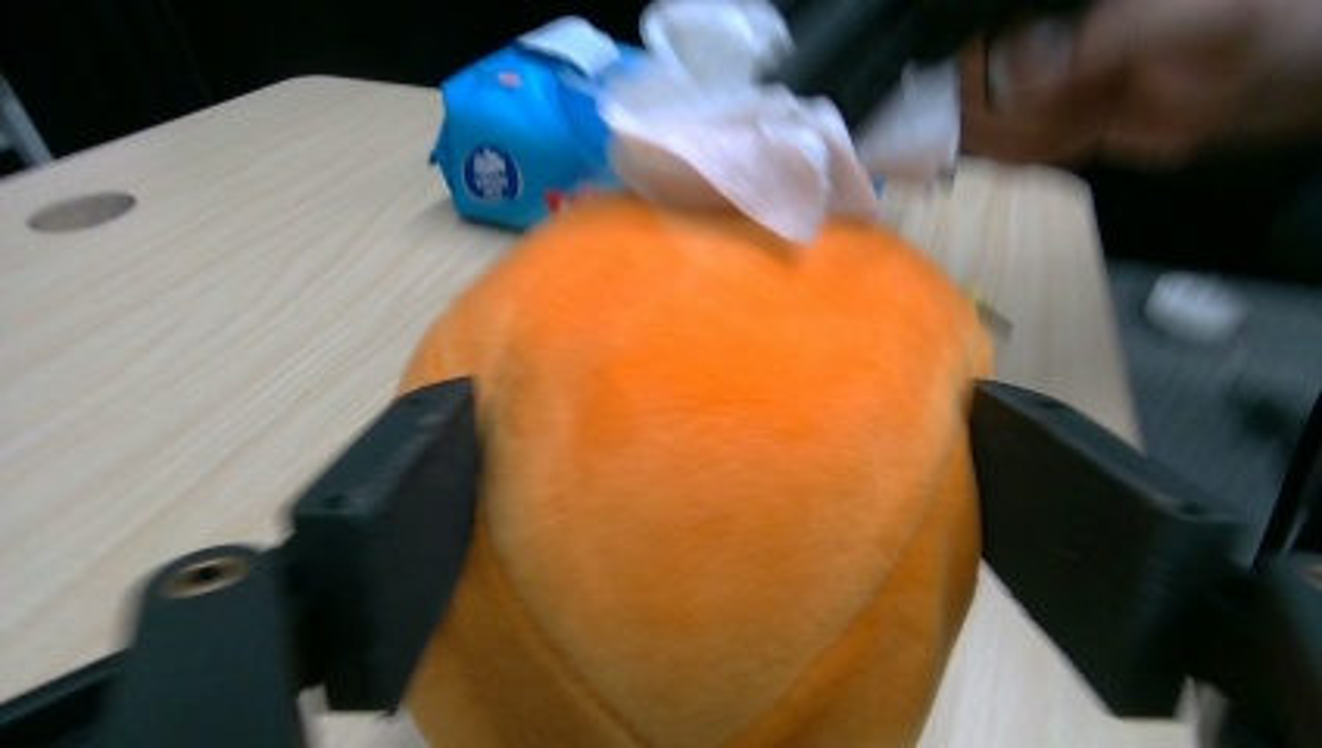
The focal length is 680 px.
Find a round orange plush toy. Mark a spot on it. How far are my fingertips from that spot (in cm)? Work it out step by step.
Where the fingertips would meet: at (718, 419), depth ~ 11.4 cm
Round orange plush toy: at (712, 596), depth ~ 7.1 cm
Ahead = object depth - fingertip depth = 7.1 - 11.4 = -4.3 cm
Right of the fingertips ~ -0.4 cm
Down from the fingertips ~ 1.6 cm
Straight-line distance = sqrt(ahead**2 + right**2 + down**2) = sqrt((-4.3)**2 + (-0.4)**2 + 1.6**2) = 4.6 cm
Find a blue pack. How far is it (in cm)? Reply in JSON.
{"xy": [522, 141], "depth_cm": 31.0}
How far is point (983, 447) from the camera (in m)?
0.09
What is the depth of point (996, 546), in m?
0.09
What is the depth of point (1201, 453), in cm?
109.3
